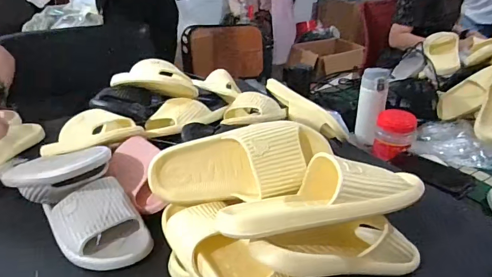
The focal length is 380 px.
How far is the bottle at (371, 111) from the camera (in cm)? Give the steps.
Edges: (377, 68), (365, 144)
Real size parallel to the image plane ≈ 19.5 cm
Apparent size = √((377 - 365)² + (144 - 68)²) = 77 px
Distance from the camera = focal length · real size / apparent size = 380 · 19.5 / 77 = 96.2 cm
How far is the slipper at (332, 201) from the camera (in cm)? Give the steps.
Edges: (215, 221), (422, 180)
Real size parallel to the image plane ≈ 25.5 cm
Apparent size = √((422 - 215)² + (221 - 180)²) = 211 px
Distance from the camera = focal length · real size / apparent size = 380 · 25.5 / 211 = 45.9 cm
